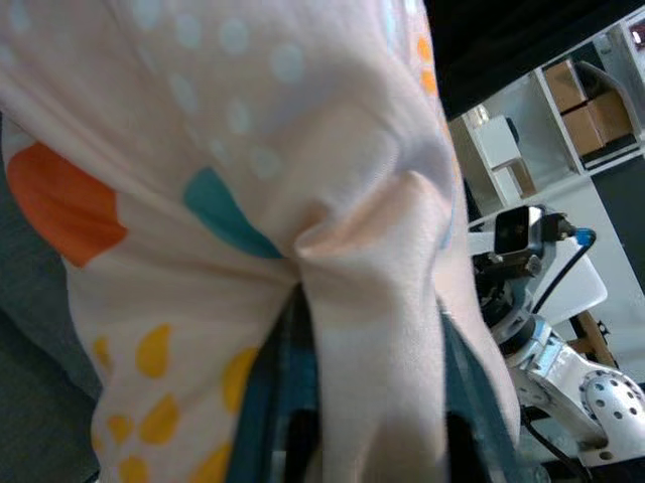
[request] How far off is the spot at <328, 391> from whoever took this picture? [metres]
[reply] approx. 0.065 m
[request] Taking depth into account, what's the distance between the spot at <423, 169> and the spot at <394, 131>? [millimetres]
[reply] approx. 9 mm
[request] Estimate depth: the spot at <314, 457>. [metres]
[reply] approx. 0.066 m
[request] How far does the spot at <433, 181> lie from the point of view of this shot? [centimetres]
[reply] approx. 7.6 cm
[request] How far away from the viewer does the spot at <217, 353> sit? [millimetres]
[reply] approx. 99 mm
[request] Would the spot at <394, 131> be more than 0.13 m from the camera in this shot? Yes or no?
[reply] no
